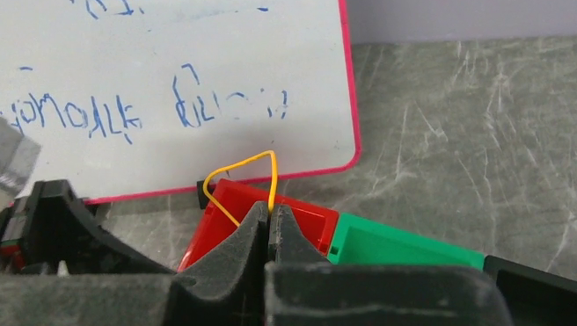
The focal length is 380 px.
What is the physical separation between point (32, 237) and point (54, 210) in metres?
0.026

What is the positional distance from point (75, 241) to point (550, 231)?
42.1 cm

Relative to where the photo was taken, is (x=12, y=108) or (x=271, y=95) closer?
(x=271, y=95)

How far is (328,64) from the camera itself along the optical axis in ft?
1.168

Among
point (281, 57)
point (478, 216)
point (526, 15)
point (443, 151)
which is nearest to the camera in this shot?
point (281, 57)

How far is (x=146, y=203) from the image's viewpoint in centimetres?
46.0

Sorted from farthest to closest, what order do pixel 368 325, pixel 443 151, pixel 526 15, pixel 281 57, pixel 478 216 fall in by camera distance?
pixel 526 15
pixel 443 151
pixel 478 216
pixel 281 57
pixel 368 325

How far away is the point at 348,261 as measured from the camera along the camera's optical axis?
13.41 inches

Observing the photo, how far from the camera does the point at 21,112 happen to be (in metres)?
0.398

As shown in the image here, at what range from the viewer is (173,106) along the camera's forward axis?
384 millimetres

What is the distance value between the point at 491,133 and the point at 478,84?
0.069 metres

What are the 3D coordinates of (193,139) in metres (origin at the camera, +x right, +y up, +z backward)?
(-0.099, 0.025, -0.397)

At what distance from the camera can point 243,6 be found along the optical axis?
0.340m

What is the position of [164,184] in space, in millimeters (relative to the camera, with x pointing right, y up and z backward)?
(-138, -23, -422)

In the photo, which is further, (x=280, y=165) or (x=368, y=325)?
(x=280, y=165)

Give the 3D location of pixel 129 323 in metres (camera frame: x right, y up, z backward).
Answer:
(-0.013, -0.013, -0.030)

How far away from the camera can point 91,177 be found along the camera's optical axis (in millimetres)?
425

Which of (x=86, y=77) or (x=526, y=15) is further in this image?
(x=526, y=15)

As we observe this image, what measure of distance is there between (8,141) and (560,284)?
361 millimetres

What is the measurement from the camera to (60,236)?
8.86 inches

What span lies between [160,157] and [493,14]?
43.2cm

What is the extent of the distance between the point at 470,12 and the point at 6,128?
492 mm

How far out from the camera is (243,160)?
0.402 meters
